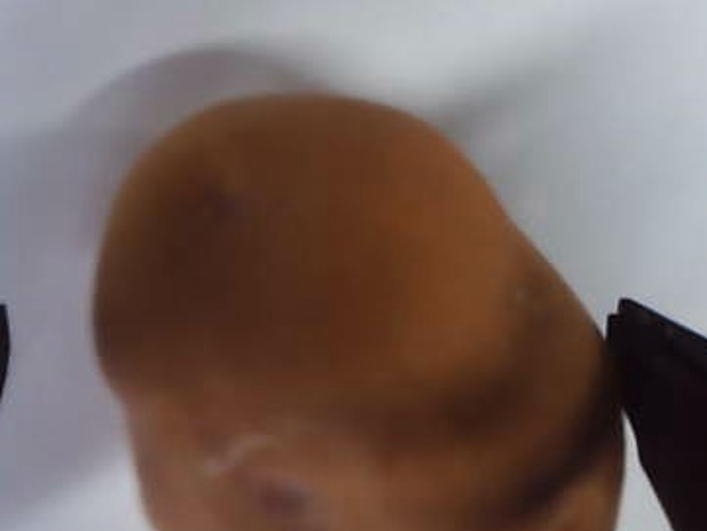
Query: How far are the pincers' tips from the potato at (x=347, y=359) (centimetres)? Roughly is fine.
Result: Roughly 3 centimetres.
